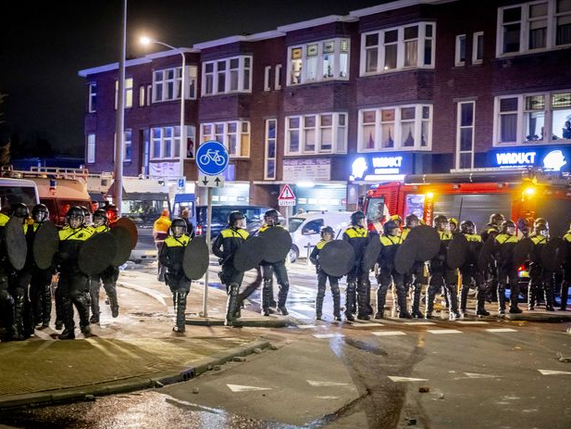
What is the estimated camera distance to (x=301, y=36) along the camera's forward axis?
37.0 meters

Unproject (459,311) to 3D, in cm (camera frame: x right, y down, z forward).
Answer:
(341, 190, 1503)

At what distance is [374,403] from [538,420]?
1.58 metres

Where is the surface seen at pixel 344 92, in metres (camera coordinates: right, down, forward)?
(2.72, -5.60, 35.18)

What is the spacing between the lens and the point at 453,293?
14572mm

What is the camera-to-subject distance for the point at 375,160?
3377 centimetres

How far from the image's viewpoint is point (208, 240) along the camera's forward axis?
1315 cm

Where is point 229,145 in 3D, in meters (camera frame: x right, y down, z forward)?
(-2.97, -3.71, 41.01)

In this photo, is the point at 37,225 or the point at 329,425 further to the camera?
the point at 37,225

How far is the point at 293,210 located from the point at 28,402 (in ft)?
101

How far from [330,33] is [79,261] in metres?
26.8

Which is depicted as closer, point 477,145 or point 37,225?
point 37,225

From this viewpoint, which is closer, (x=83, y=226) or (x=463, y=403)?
(x=463, y=403)

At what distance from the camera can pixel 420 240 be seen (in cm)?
1407

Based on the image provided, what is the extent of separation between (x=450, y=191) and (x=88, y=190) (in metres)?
13.8

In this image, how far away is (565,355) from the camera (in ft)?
35.5

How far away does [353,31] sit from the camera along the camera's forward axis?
3524cm

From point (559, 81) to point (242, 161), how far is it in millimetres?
17629

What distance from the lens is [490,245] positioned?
592 inches

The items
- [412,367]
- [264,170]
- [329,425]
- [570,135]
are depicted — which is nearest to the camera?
[329,425]

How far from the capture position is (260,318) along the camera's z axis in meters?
13.4

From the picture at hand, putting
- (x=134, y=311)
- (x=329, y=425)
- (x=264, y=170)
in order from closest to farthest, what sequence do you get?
(x=329, y=425)
(x=134, y=311)
(x=264, y=170)

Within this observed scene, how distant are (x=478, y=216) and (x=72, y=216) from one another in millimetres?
11670
